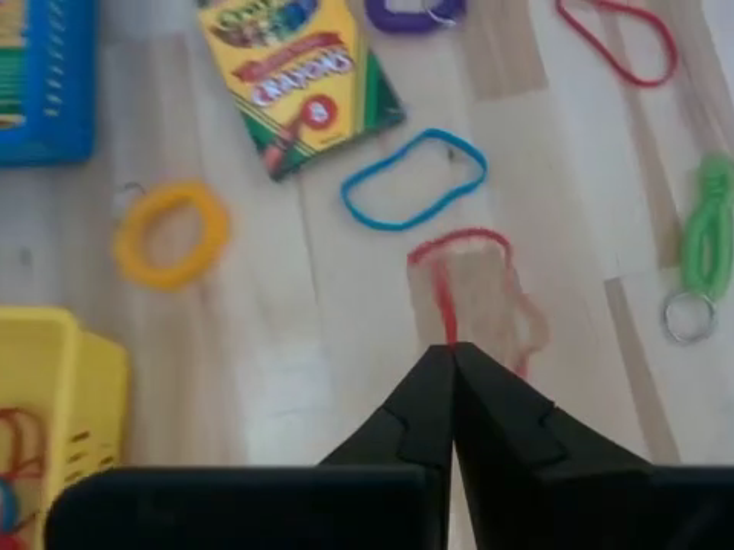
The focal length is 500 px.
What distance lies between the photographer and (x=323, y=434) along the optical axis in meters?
0.230

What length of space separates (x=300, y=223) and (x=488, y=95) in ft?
0.374

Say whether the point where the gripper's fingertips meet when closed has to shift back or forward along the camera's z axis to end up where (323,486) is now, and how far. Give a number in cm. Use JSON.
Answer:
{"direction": "back", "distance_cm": 7.3}

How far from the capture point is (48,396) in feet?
0.796

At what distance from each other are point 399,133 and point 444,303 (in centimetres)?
8.7

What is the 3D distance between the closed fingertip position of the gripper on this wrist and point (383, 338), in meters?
0.126

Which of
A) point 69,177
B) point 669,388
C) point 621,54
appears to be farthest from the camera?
point 69,177

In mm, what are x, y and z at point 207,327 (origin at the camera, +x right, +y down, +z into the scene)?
(-76, 25, 243)

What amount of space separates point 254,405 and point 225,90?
159 millimetres

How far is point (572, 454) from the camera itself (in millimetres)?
58

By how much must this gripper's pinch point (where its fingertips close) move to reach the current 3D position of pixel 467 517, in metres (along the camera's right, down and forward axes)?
(0.025, 0.089, 0.109)

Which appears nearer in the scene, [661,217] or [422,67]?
[661,217]

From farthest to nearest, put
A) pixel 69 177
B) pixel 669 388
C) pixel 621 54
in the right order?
pixel 69 177 > pixel 621 54 > pixel 669 388

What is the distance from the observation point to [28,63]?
0.682 feet

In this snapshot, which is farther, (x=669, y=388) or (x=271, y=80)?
(x=271, y=80)

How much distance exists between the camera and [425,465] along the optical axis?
2.21 inches

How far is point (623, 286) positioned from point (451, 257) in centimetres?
8.2

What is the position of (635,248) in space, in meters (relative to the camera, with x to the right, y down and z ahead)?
(0.128, -0.013, 0.226)

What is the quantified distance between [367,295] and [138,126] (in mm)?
147

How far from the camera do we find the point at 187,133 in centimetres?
25.9

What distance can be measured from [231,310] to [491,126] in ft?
0.512

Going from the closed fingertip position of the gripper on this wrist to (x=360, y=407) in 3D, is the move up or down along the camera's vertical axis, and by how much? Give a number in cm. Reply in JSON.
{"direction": "down", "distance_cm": 4.1}

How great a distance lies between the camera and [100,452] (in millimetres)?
213

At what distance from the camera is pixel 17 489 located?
0.234 meters

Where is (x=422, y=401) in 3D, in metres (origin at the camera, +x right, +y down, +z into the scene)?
(0.009, 0.019, 0.075)

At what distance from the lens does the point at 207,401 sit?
23.8cm

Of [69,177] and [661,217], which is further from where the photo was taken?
[69,177]
